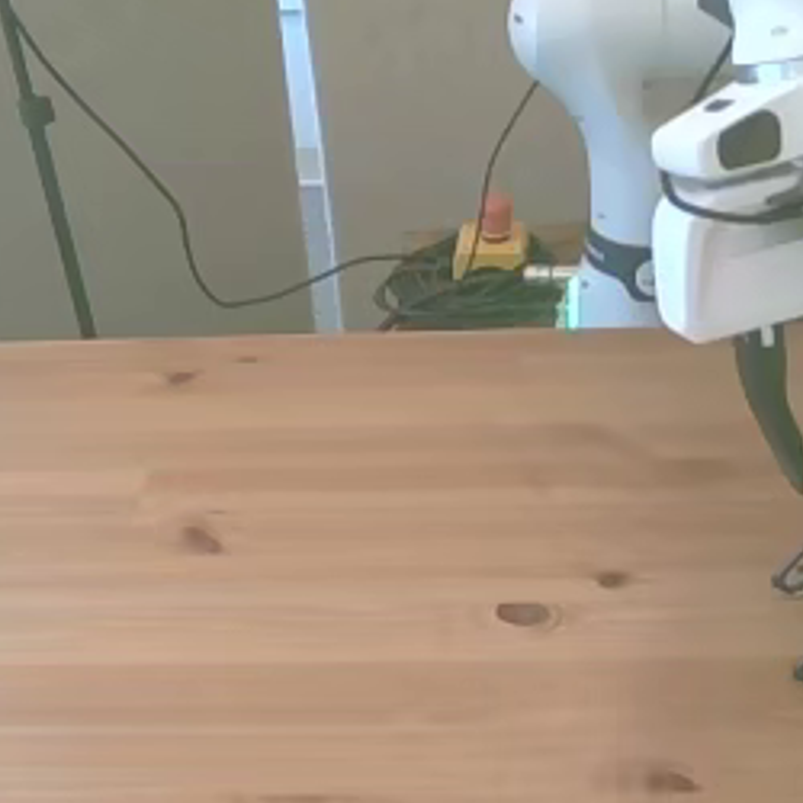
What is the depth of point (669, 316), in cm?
62.7
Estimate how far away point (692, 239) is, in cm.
60.0
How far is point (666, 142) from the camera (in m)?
0.617
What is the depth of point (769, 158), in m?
0.587
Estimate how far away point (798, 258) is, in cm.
62.0
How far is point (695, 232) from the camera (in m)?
0.599
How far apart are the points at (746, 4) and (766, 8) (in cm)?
1.2
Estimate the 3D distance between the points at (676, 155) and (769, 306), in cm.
8.9
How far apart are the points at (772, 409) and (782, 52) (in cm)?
17.7
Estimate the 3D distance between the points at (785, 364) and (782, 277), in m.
0.047
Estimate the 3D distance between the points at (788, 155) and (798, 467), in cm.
16.6
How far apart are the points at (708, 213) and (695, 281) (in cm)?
3.3
